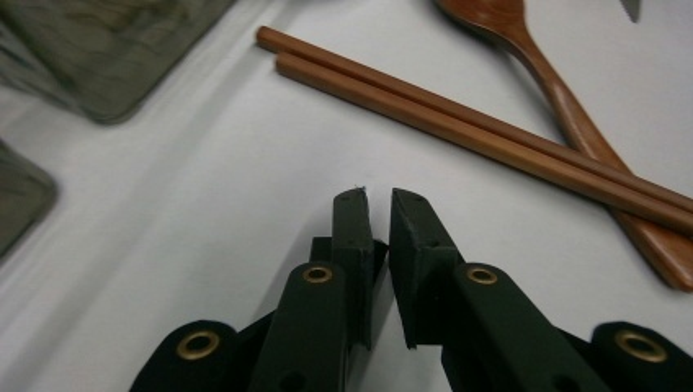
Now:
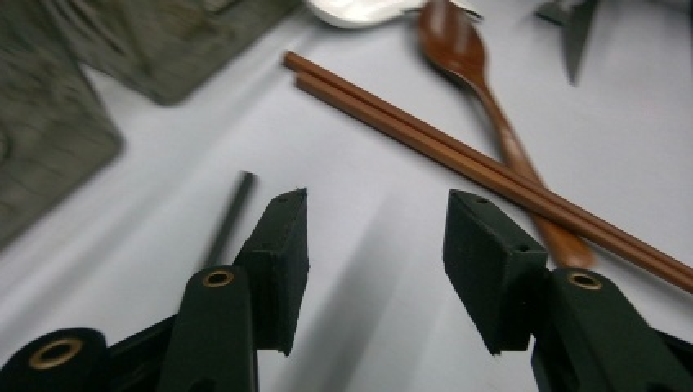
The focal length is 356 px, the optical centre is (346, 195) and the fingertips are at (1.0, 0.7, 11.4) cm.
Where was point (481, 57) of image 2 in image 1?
[518, 2]
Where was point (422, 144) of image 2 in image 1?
[455, 133]
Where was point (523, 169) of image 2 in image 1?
[596, 149]
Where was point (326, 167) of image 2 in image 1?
[332, 181]
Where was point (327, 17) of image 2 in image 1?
out of view
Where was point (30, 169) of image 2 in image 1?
out of view
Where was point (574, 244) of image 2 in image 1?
[686, 251]
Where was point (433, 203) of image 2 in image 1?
[483, 213]
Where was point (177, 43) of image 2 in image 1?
[108, 38]
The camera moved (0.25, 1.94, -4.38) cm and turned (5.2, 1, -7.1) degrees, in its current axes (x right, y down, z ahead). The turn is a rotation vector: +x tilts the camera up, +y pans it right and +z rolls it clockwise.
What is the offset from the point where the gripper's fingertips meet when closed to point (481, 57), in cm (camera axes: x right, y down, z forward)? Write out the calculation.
Same point in image 1: (518, 2)
Lens distortion: small
Corrected for the turn = (518, 2) rotated by (-5.2, -1, 7.1) degrees = (523, 64)
Shift in x = 523 - 481 = 42 px
Pixels from centre = 523 - 346 = 177 px
Depth = (focal length * move right - pixels from centre * move ahead) / shift = (356 * 0.25 - 177 * (-4.38)) / 42 = (89 - (-775.26)) / 42 = 864.26 / 42 = 20.6 cm
Right of the camera = (x - centre x) * depth / focal length = (481 - 346) * 20.6 / 356 = 7.8 cm
Down from the camera = (y - centre y) * depth / focal length = (57 - 195) * 20.6 / 356 = -8.0 cm
From the fingertips = (right, down, depth) - fingertips = (7.8, -8.0, 20.6) - (1.0, 0.7, 11.4) = (6.8, -8.7, 9.2) cm
Would closing now pinch that exact spot? no
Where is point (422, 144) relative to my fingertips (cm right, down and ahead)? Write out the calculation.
Same point in image 1: (455, 133)
Lens distortion: small
Corrected for the turn = (455, 133) rotated by (-5.2, -1, 7.1) degrees = (452, 179)
Shift in y = 179 - 144 = 35 px
Pixels from centre = 179 - 195 = -16 px
Depth = (focal length * move down - pixels from centre * move ahead) / shift = (356 * 1.94 - (-16) * (-4.38)) / 35 = (690.64 - 70.08) / 35 = 620.56 / 35 = 17.7 cm
Right of the camera = (x - centre x) * depth / focal length = (422 - 346) * 17.7 / 356 = 3.8 cm
Down from the camera = (y - centre y) * depth / focal length = (144 - 195) * 17.7 / 356 = -2.5 cm
From the fingertips = (right, down, depth) - fingertips = (3.8, -2.5, 17.7) - (1.0, 0.7, 11.4) = (2.8, -3.2, 6.3) cm
Would closing now pinch that exact spot? no
